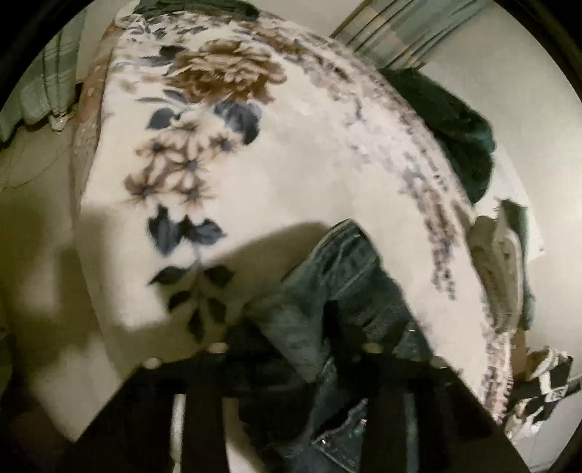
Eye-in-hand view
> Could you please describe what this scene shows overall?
A crumpled piece of dark fabric lies on a pale, flower-patterned cover, with the dark gripper fingers close to it at the bottom of the view. More dark cloth and a beige item that looks like folded fabric are towards the right side. A strip of floor is visible on the left.
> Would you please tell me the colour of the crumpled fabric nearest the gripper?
It is a dark, greyish green-blue that looks almost black in places.
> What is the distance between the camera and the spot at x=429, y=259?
9.8 inches.
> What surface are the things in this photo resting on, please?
They are resting on what looks like a bed with a floral-patterned cover.
